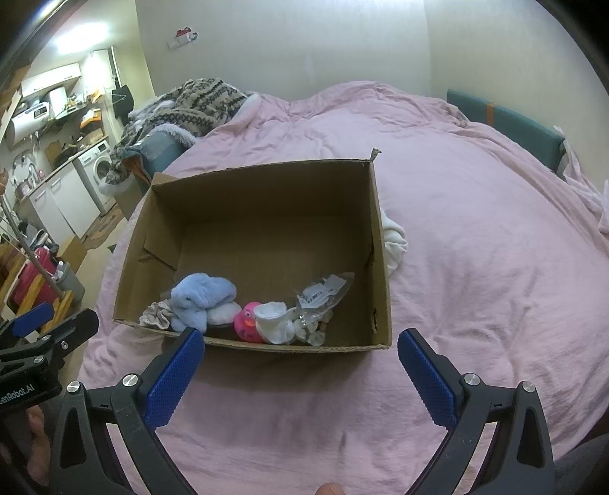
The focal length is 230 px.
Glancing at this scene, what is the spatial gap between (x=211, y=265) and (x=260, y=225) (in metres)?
0.090

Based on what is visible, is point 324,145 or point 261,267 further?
point 324,145

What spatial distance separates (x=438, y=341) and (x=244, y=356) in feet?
0.735

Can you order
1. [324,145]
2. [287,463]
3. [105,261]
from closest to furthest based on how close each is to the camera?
[287,463]
[324,145]
[105,261]

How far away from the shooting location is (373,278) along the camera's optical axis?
22.3cm

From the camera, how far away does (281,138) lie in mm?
807

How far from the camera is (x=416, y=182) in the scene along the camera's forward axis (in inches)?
18.23

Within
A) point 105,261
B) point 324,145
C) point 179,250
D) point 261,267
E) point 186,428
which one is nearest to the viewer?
point 186,428

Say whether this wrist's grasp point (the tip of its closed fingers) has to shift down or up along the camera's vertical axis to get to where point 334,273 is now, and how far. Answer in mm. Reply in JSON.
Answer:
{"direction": "up", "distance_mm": 24}

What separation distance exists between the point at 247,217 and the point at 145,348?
0.239 metres

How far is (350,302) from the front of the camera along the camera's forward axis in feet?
0.876

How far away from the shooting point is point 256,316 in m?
0.193

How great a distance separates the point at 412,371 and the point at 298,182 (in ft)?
0.745

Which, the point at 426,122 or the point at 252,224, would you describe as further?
the point at 426,122

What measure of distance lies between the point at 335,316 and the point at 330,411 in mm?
108

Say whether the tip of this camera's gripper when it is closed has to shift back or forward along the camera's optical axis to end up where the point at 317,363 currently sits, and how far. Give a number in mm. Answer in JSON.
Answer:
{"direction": "forward", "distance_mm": 100}

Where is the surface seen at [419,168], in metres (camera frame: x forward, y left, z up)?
(0.523, -0.305, 0.251)

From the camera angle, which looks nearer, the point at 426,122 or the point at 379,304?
the point at 379,304

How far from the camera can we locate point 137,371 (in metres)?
0.223

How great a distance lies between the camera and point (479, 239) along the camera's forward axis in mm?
310

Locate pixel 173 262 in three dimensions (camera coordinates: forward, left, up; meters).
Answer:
(0.314, 0.193, 0.003)

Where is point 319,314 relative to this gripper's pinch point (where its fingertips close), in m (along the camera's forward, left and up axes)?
(0.096, -0.015, -0.013)

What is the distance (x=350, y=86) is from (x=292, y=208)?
1.340 m

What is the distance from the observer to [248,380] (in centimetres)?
22.3

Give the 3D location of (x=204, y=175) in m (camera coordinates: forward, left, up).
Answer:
(0.245, 0.115, 0.104)

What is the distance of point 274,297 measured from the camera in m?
0.283

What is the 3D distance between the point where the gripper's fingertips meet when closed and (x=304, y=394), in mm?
121
